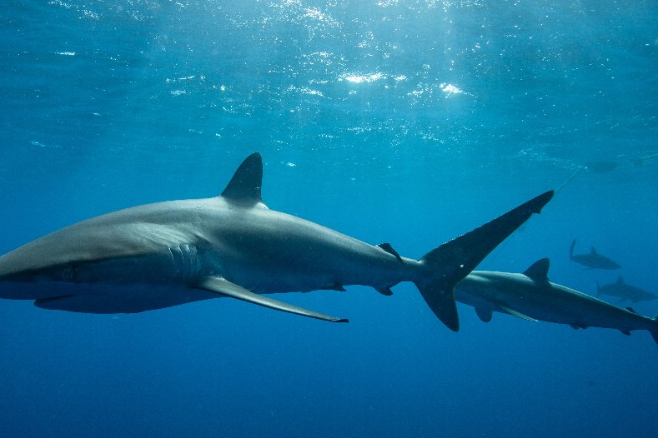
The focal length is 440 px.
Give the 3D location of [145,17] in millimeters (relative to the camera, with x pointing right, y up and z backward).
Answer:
(-5380, 5809, -12516)

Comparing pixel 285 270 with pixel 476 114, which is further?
pixel 476 114

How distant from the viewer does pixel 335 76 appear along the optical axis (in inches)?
677

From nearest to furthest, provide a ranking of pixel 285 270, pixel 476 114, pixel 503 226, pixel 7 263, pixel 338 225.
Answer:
1. pixel 7 263
2. pixel 285 270
3. pixel 503 226
4. pixel 476 114
5. pixel 338 225

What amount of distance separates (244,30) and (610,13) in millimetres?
10108

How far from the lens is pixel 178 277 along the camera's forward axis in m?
3.11

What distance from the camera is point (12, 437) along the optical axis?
1815cm

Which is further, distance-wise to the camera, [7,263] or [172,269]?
[172,269]

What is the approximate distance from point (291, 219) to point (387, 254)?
4.07 ft

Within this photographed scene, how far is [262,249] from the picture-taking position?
4086 mm

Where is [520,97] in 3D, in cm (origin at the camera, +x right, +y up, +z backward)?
(754, 485, -1958)

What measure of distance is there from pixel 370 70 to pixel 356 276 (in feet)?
44.0

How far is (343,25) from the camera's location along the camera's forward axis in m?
13.6

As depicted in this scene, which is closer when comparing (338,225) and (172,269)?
(172,269)

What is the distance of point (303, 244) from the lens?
14.5 feet

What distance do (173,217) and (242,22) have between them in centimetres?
1123

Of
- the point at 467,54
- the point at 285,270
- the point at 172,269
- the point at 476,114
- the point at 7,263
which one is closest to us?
the point at 7,263

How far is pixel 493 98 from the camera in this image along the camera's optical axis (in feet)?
64.7

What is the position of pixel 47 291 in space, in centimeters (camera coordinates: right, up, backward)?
(-164, -42, -233)

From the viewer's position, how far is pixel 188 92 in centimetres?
1812

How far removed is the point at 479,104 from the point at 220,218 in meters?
18.5

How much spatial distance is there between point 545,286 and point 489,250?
7.65ft

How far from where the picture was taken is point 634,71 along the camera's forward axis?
56.6 ft
